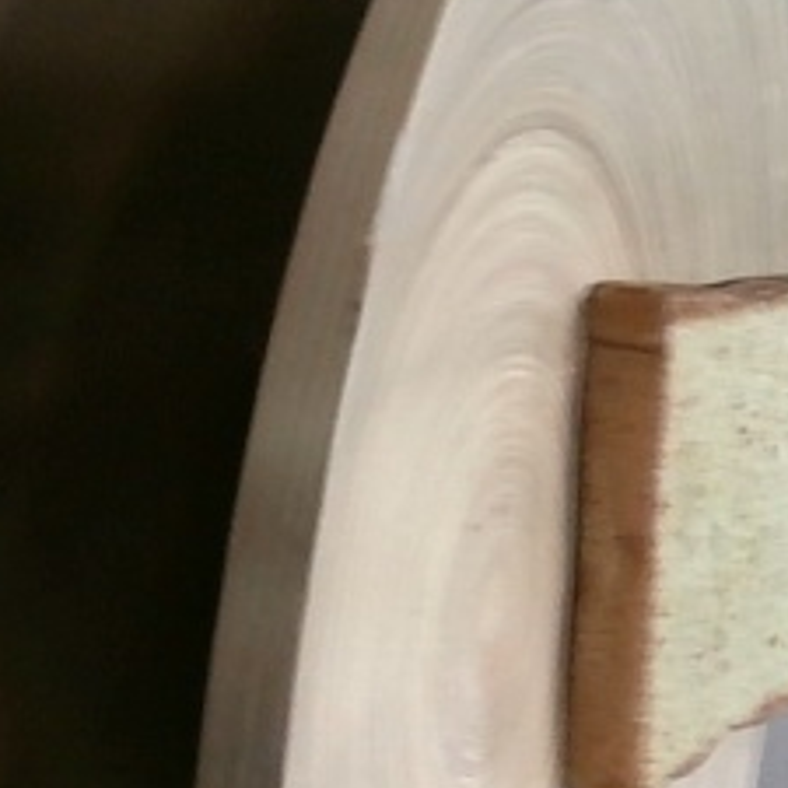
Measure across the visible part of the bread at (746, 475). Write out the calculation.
Real size: about 10.5 cm
Edges: (733, 729), (756, 281)
Size in pixels = sqrt((756 - 733)^2 + (729 - 281)^2) = 449 px
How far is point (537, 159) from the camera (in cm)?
22.8
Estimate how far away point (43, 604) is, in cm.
17.2
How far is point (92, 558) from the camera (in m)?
0.179
